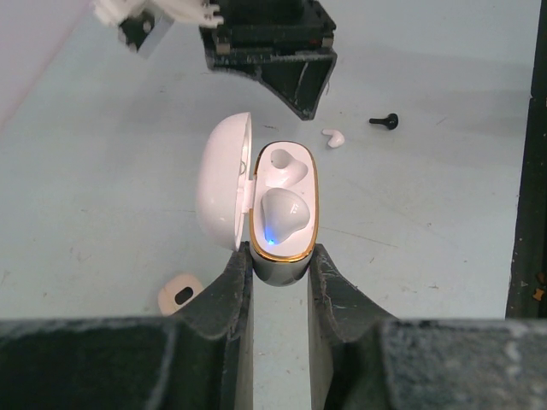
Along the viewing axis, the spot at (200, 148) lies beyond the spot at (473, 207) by 126 millimeters.
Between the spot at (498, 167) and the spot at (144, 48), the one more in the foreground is the spot at (144, 48).
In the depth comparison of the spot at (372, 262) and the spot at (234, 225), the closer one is the spot at (234, 225).
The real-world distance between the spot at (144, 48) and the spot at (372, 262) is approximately 255 millimeters.
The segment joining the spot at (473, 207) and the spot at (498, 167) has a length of 49 millimeters.
